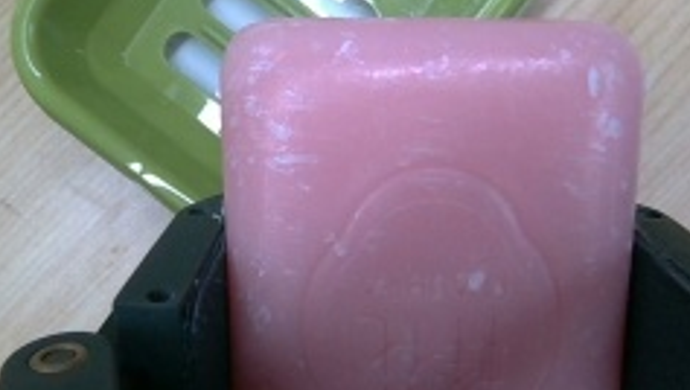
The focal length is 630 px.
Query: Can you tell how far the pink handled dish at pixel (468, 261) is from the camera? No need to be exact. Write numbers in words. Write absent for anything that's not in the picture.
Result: absent
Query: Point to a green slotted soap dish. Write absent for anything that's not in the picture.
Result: (97, 16)
